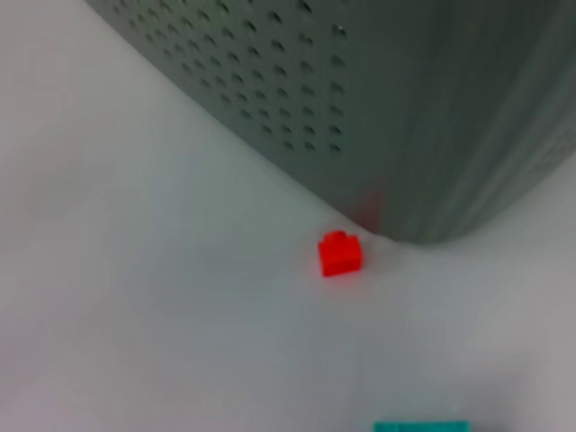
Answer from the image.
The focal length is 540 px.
Tell me the distance from the viewpoint to the perforated bin wall located at <378, 100>. [cm] It's about 13.2 cm away.
Tell which is farther away: the spot at pixel <436, 220> or the spot at pixel <510, 112>. The spot at pixel <436, 220> is the more distant one.
Could you check which is nearer to the camera, the spot at pixel <3, 396> or the spot at pixel <377, 102>? The spot at pixel <377, 102> is nearer the lens.
Do you think the spot at pixel <391, 139> or the block located at <341, 253> is closer to the camera? the spot at pixel <391, 139>
Estimate depth: the spot at pixel <376, 107>. [cm] It's about 13.5 cm away.
distance from the spot at pixel <377, 102> to the block located at <341, 253> in cm? 8.9 cm
Work out how far the spot at pixel <214, 147> is from the camera's viewpoint. [cm] I'd estimate 25.4 cm.
Between the perforated bin wall located at <378, 100> and the spot at pixel <214, 147>, how far is it in cm? My estimate is 13.5 cm.
